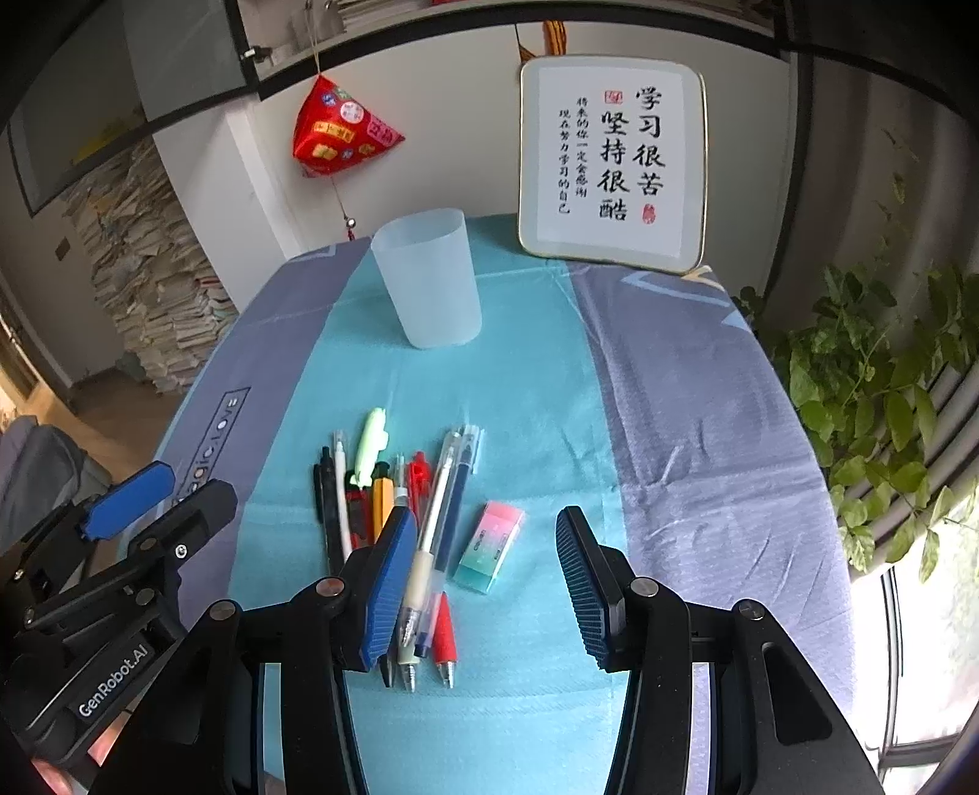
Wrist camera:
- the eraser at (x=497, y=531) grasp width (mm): 19
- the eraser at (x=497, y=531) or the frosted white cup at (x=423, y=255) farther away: frosted white cup
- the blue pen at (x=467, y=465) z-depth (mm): 220
